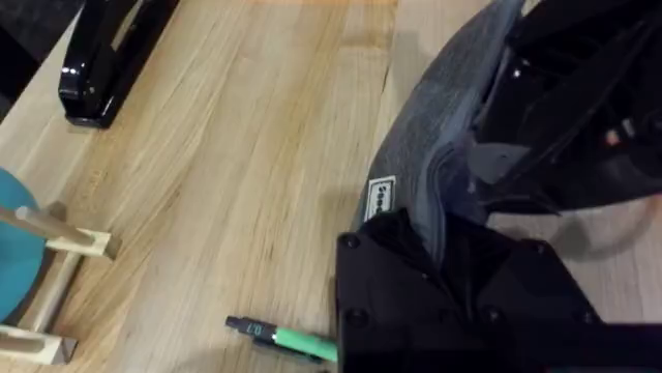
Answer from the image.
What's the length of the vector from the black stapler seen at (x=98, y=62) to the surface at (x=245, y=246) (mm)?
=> 193 mm
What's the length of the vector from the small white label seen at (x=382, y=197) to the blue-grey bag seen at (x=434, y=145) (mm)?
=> 38 mm
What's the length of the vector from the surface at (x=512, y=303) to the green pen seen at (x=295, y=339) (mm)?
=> 137 mm
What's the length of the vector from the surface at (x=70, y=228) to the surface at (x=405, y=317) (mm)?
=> 221 mm
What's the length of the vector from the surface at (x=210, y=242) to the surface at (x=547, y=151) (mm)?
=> 217 mm
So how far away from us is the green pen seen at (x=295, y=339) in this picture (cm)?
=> 22.8 cm
